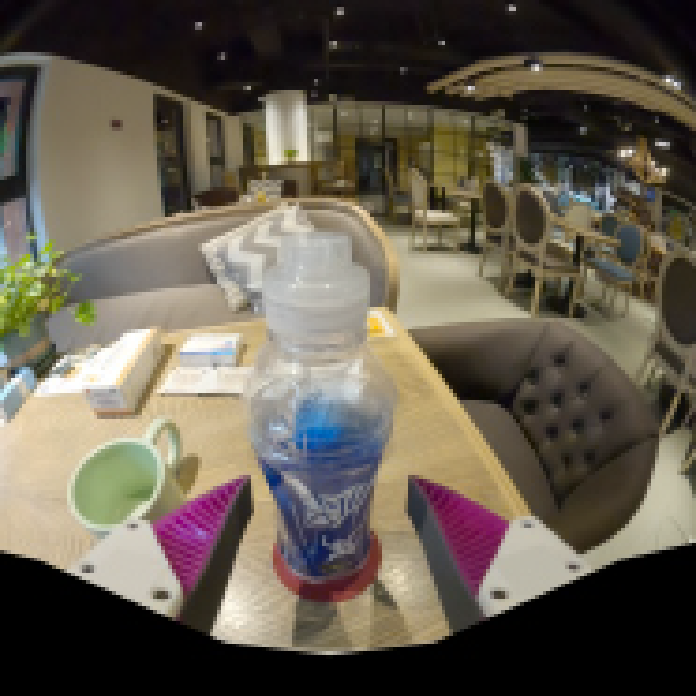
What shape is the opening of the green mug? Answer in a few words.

Round

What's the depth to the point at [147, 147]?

Around 94.7 inches.

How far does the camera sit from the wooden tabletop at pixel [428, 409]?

Around 15.8 inches.

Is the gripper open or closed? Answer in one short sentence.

The gripper is open.

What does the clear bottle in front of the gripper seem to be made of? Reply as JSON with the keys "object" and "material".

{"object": "bottle", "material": "plastic"}

